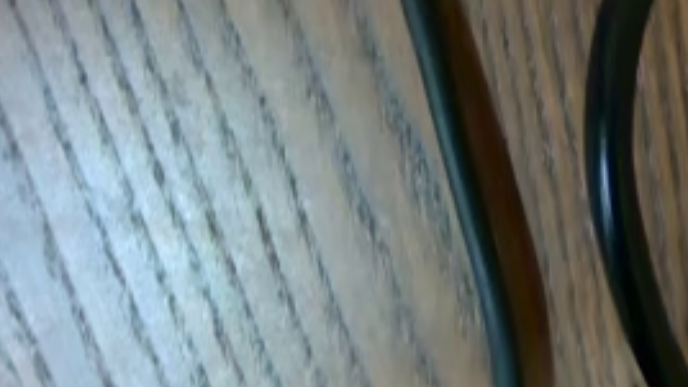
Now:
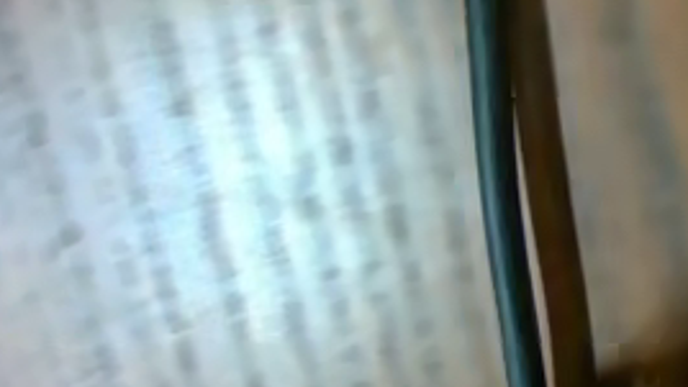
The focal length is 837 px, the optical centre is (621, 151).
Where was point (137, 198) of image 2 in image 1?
out of view
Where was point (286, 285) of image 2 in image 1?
[123, 291]
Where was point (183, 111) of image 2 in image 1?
[12, 155]
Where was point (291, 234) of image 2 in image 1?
[120, 248]
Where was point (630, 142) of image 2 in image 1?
[389, 138]
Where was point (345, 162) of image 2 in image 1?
[159, 181]
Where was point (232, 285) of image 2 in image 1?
[74, 299]
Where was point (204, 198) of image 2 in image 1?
[39, 227]
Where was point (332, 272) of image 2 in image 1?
[161, 275]
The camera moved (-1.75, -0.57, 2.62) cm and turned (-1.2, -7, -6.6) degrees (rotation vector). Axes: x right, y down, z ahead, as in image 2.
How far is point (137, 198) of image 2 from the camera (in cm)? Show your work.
Same point in image 1: out of view, so can't triangulate
Depth ≈ 9.7 cm
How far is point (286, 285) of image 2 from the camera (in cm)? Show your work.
Same point in image 1: (123, 291)
Lens distortion: small
Corrected for the turn = (123, 291) rotated by (1.2, 7, 6.6) degrees = (243, 216)
Shift in y = 216 − 285 = -69 px
Pixels from centre = 216 − 151 = 65 px
Depth = (focal length × move down − pixels from centre × move ahead) / shift = (837 × (-0.57) − 65 × 2.62) / (-69) = (-477.09 − 170.3) / (-69) = -647.39 / (-69) = 9.4 cm
